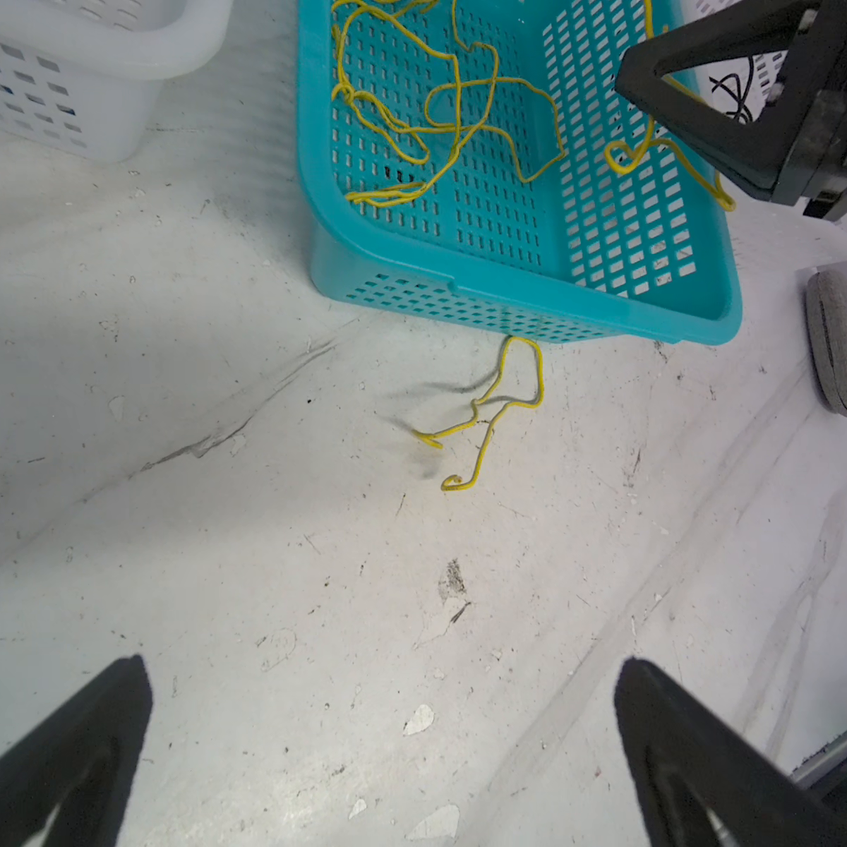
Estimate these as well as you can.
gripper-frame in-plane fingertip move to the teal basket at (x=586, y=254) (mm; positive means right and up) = (+148, +31)
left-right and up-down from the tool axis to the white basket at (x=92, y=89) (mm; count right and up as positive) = (-106, +109)
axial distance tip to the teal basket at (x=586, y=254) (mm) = 297
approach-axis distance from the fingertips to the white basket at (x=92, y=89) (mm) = 146
